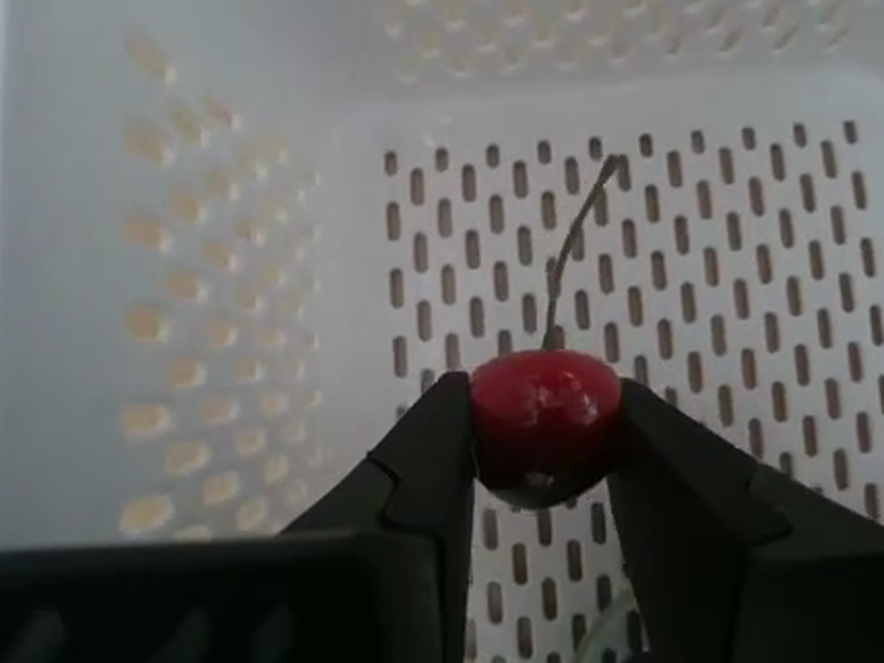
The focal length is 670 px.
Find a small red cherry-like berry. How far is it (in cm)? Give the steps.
Pixel: (546, 412)
Edge pixels: (541, 349), (556, 503)
Apparent size = sqrt((556 - 541)^2 + (503 - 349)^2) = 155 px
Actual size: about 2.2 cm
Distance from the camera = focal length * actual size / apparent size = 670 * 2.2 / 155 = 9.5 cm
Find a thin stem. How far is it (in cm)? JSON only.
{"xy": [569, 242], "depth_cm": 14.1}
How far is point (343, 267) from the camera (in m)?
0.14
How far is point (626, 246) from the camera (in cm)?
14.3
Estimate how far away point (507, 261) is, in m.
0.14
